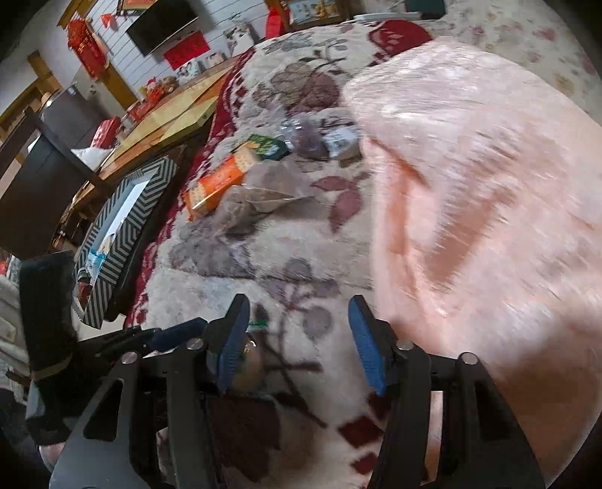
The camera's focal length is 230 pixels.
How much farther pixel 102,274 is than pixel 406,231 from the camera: 87 millimeters.
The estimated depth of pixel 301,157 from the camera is 290 millimeters.
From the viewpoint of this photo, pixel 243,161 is 277 millimeters away.
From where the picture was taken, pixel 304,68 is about 346 millimeters away.
